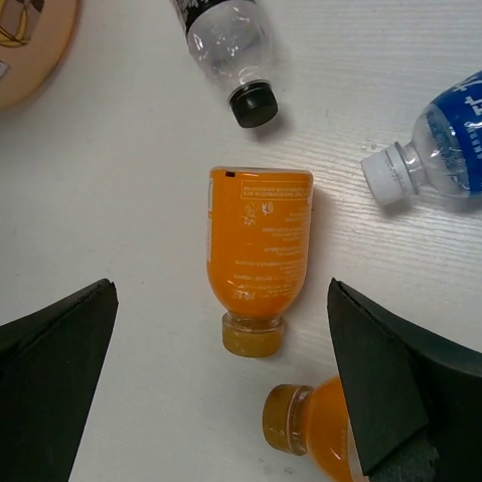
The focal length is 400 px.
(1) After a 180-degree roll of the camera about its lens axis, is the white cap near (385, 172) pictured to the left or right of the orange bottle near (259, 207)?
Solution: left
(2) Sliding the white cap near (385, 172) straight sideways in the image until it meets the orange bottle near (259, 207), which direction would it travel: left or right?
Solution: left
